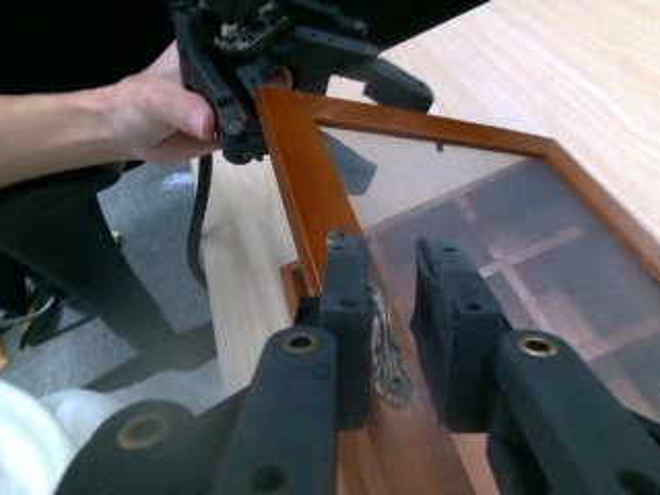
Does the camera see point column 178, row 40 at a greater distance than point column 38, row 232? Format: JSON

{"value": false}

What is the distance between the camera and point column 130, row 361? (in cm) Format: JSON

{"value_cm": 59.0}

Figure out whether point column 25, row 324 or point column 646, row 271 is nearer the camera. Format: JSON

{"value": "point column 646, row 271"}

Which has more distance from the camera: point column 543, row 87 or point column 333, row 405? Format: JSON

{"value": "point column 543, row 87"}

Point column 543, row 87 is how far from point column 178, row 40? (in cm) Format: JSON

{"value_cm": 32.4}

